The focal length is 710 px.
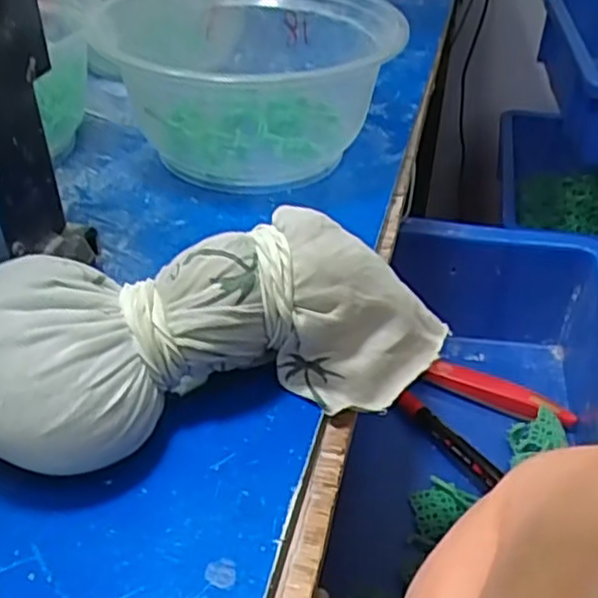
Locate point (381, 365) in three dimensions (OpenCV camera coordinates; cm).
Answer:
(2.6, 2.1, 22.0)

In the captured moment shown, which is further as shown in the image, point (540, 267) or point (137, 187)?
point (540, 267)

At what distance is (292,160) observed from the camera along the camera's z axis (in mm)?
317

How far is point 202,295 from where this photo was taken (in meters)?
0.194

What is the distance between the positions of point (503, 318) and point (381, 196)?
0.152 meters

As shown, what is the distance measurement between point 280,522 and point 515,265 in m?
0.265

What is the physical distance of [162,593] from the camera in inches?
6.63

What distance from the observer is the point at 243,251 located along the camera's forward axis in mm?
201

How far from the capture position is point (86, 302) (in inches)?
7.45

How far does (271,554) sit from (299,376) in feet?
0.198

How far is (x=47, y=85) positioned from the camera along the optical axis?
0.332 metres

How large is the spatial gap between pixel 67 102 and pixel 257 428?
8.06 inches

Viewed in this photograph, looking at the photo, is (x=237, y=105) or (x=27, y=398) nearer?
(x=27, y=398)

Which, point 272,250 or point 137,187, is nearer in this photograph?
point 272,250

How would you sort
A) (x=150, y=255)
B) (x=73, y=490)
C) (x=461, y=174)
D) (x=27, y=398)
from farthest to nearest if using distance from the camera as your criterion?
(x=461, y=174) → (x=150, y=255) → (x=73, y=490) → (x=27, y=398)

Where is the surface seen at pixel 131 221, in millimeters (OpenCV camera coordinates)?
(-70, -33, 298)

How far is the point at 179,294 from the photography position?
0.195 metres

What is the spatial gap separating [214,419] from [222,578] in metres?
0.052

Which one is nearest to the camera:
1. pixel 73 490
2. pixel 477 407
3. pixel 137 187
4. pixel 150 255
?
pixel 73 490

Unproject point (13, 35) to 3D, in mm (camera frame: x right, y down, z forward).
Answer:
(-85, -79, 214)

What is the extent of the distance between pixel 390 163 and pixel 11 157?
174 millimetres

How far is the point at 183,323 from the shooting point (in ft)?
0.631

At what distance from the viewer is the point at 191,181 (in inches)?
12.56
